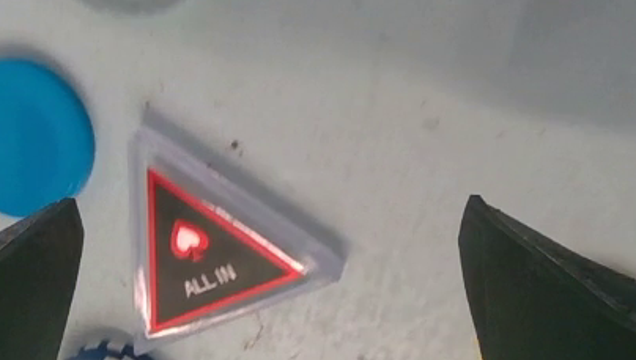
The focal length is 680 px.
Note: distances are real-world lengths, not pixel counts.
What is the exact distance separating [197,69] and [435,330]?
101 millimetres

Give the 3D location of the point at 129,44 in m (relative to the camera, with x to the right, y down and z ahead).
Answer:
(-0.054, -0.039, 0.188)

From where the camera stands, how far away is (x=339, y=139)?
187mm

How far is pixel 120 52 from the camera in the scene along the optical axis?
0.19 metres

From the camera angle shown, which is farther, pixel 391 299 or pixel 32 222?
pixel 391 299

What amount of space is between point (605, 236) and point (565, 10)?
60 millimetres

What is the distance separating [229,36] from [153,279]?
0.07 meters

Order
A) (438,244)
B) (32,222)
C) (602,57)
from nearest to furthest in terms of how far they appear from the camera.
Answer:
(32,222) < (602,57) < (438,244)

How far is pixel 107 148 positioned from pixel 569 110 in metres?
0.13

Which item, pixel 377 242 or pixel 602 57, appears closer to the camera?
pixel 602 57

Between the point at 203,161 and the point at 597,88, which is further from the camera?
the point at 203,161

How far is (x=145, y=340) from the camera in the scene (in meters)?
0.22

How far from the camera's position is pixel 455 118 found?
0.588 ft

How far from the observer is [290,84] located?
0.603 ft

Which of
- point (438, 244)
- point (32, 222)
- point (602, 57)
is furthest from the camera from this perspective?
point (438, 244)

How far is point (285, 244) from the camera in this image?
0.20 m

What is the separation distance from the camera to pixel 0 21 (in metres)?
0.19

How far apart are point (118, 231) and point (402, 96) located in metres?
0.10

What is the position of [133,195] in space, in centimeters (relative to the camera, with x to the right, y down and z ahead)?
(-5.6, 0.5, 20.2)

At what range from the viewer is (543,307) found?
0.356 ft

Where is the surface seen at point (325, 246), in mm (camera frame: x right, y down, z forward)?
(2, 19, 198)

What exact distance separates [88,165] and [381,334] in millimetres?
101

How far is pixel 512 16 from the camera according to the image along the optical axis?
0.17 m
